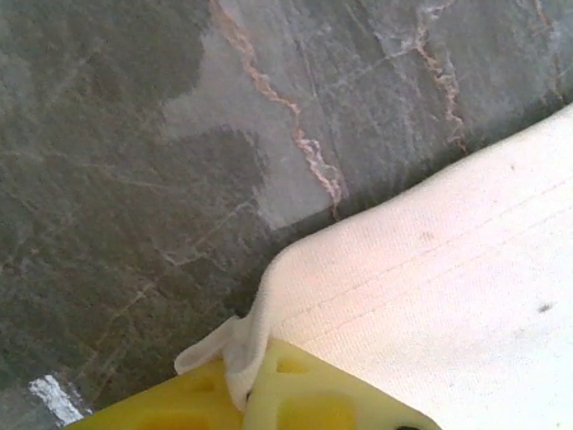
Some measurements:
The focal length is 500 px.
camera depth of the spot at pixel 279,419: 7.1 centimetres
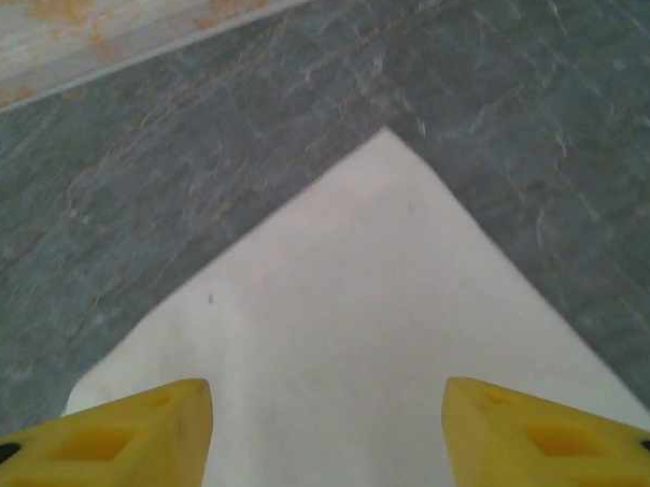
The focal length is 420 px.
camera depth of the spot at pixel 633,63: 16.7 centimetres
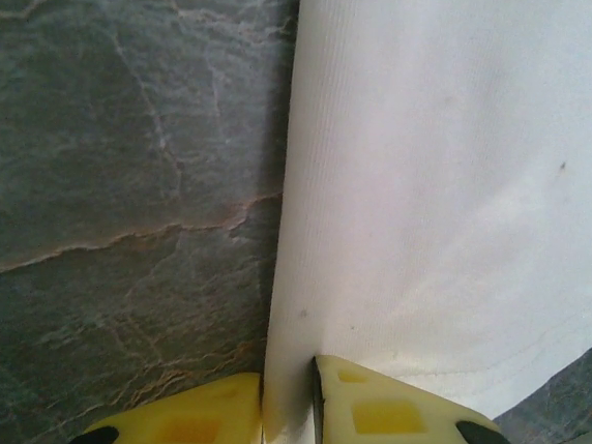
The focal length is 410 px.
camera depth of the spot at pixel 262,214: 7.8 centimetres
